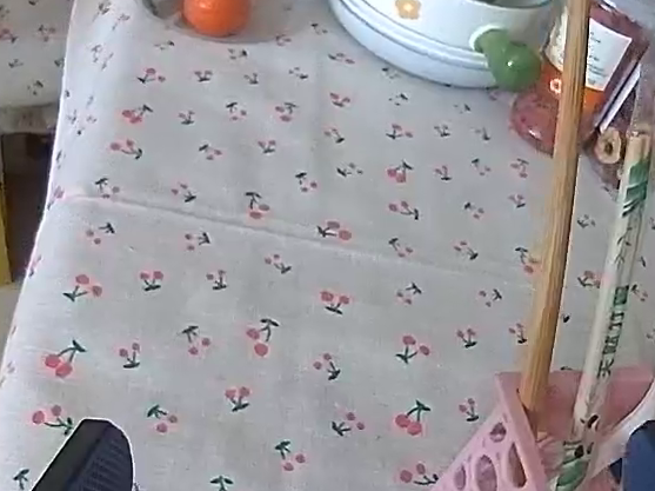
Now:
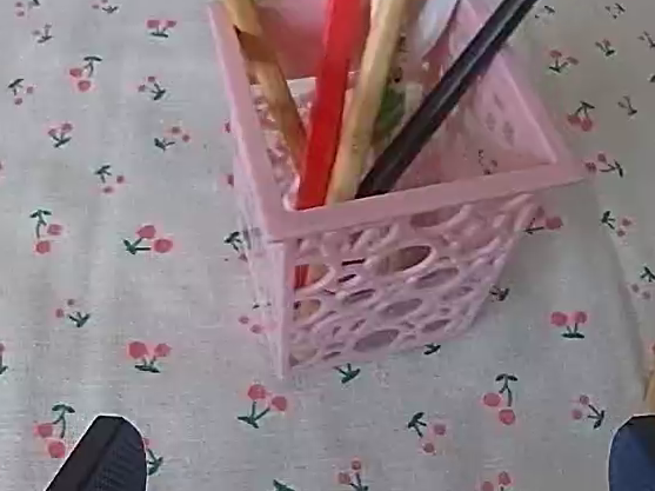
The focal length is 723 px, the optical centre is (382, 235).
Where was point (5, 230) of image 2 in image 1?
[183, 489]
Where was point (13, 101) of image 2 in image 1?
[187, 350]
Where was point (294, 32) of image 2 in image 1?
[554, 404]
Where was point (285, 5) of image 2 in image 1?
[555, 382]
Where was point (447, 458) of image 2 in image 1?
out of view
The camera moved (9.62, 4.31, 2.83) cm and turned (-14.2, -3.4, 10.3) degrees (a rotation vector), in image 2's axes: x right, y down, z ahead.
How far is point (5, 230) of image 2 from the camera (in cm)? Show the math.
In image 1: (183, 489)
Lens distortion: too large to triangulate
Depth by eye ≈ 24.7 cm
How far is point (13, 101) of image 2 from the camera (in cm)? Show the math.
In image 1: (187, 350)
Lens distortion: too large to triangulate
Depth by eye ≈ 27.6 cm
